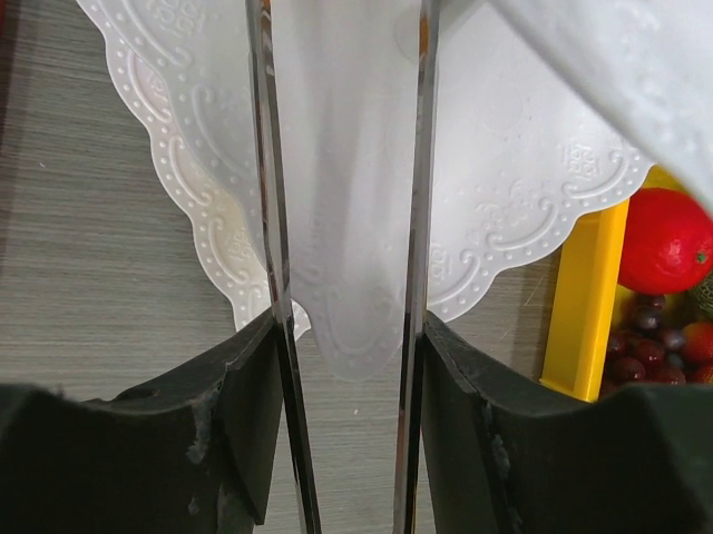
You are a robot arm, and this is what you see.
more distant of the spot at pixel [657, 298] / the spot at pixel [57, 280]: spot at pixel [657, 298]
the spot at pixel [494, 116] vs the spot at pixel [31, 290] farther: spot at pixel [31, 290]
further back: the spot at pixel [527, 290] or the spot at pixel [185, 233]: spot at pixel [527, 290]
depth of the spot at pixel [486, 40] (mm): 169
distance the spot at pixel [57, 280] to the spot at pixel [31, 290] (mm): 15
